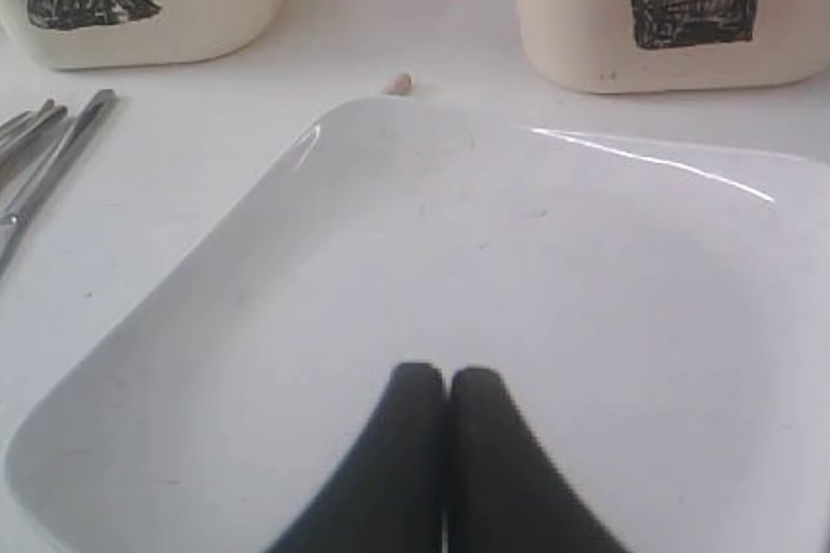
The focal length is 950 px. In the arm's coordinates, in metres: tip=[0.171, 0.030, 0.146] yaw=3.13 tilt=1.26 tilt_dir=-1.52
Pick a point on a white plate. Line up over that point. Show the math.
White plate: at (662, 295)
Spot straight below the gripper: below the image
Error right in the image ~ 0.053 m
Error up in the image ~ 0.163 m
Image right, in the arm's axes = (cos(yaw), sin(yaw)) = (cos(3.13), sin(3.13)) = (-1.000, 0.012)
Image up, in the arm's axes = (-sin(yaw), cos(yaw)) = (-0.012, -1.000)
Move = error right * image right + error up * image up = 0.053 * (-1.000, 0.012) + 0.163 * (-0.012, -1.000) = (-0.055, -0.162) m
Target = tip + move = (0.171, 0.030) + (-0.055, -0.162) = (0.116, -0.132) m
Length of the move = sqrt((-0.055)**2 + (-0.162)**2) = 0.171 m
Already lined up (within 0.02 m)? 0.171 >= 0.02, so no
